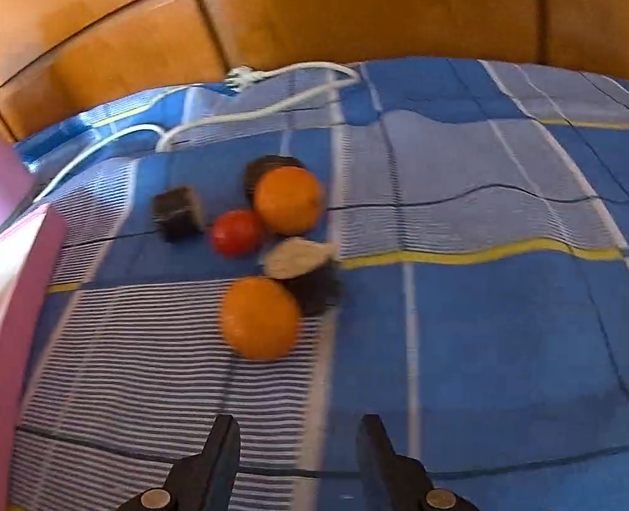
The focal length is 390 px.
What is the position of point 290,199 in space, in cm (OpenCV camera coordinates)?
(-1.2, -3.0, 20.4)

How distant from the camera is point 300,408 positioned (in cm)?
14.1

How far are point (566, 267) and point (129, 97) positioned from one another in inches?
19.69

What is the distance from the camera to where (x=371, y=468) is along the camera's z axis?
88mm

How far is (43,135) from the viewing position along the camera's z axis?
44.7cm

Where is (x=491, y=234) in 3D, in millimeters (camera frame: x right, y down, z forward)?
(92, -13, 190)

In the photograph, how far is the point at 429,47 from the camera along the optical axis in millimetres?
393

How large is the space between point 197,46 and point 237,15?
2.47 inches

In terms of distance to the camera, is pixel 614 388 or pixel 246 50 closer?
pixel 614 388

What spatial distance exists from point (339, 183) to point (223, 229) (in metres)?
0.08

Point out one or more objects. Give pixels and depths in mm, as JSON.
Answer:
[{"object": "blue plaid cloth", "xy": [527, 323], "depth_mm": 148}, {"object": "red tomato", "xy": [236, 231], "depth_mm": 206}]

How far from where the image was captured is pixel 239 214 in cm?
20.9

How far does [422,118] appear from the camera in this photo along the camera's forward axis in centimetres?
28.1

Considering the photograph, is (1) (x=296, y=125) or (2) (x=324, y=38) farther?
(2) (x=324, y=38)

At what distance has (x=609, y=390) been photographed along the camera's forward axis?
4.48 inches

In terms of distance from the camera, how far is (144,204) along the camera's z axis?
0.28 meters

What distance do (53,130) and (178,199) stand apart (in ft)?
1.27

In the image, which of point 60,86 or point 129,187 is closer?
point 129,187
